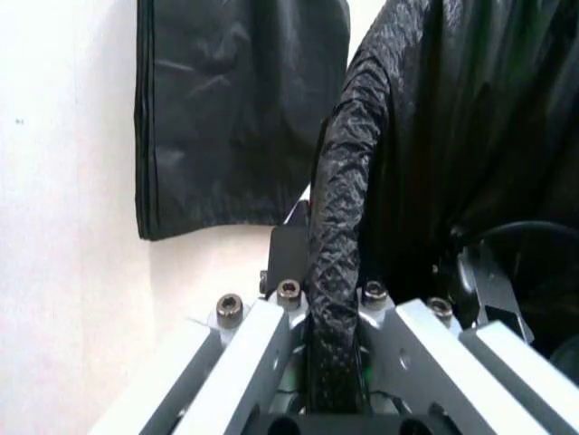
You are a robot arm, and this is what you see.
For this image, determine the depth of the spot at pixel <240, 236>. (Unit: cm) 50.1 centimetres.
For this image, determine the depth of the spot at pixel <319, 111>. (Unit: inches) About 18.3 inches from the camera.
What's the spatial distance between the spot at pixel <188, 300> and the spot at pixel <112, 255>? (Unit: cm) Estimated: 12.8 centimetres.
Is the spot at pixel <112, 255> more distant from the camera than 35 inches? no
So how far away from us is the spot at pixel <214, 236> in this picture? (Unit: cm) Depth: 48.7 centimetres.
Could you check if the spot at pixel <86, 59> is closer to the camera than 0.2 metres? no
